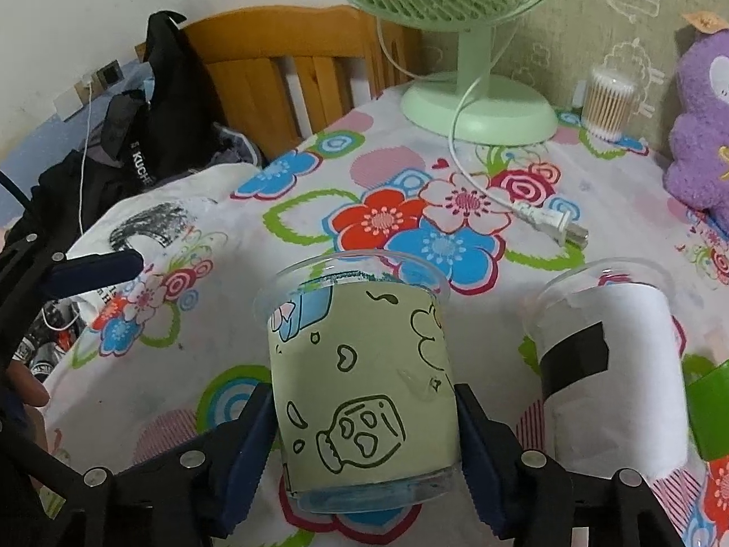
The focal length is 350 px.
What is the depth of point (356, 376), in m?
0.09
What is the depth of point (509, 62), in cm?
33.1
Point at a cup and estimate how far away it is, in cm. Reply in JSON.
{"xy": [357, 344], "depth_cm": 9.5}
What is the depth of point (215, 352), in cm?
19.0
